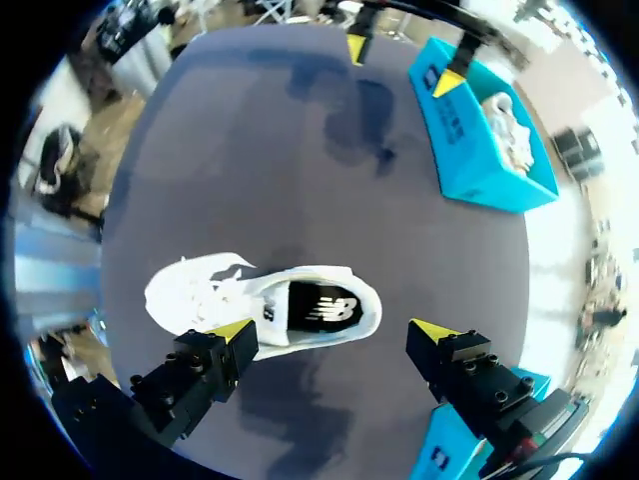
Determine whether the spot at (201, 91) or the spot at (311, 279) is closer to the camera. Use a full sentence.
Of the spot at (201, 91) and the spot at (311, 279), the camera is closer to the spot at (311, 279).
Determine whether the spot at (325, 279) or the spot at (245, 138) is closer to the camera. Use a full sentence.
Of the spot at (325, 279) and the spot at (245, 138), the camera is closer to the spot at (325, 279).
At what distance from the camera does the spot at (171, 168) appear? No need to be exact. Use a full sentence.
The distance from the camera to the spot at (171, 168) is 25 centimeters.
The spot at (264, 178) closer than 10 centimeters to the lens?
No
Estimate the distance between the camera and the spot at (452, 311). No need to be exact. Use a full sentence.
The camera sees the spot at (452, 311) at a depth of 31 centimeters.
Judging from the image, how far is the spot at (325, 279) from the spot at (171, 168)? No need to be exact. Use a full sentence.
The direct distance between the spot at (325, 279) and the spot at (171, 168) works out to 31 centimeters.
